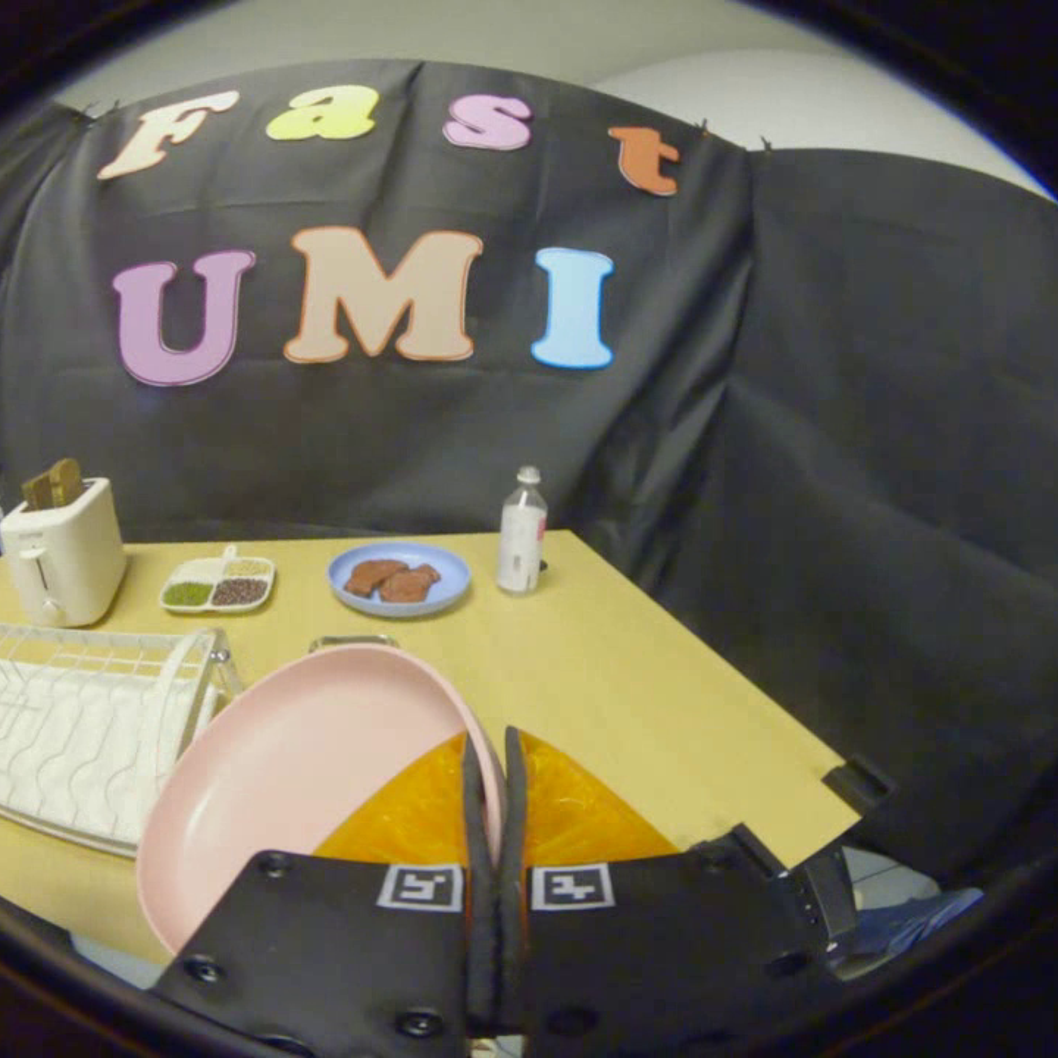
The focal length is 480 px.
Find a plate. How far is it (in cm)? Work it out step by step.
Location: (413, 553)
Endpoints: (329, 580), (469, 580)
Size in the image = 469 - 329 = 140 px
Actual size ≈ 20.8 cm
Distance = focal length · actual size / size in the image = 480 · 20.8 / 140 = 71.3 cm
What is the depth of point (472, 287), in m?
0.828
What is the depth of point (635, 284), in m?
0.901
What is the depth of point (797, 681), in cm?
84.5
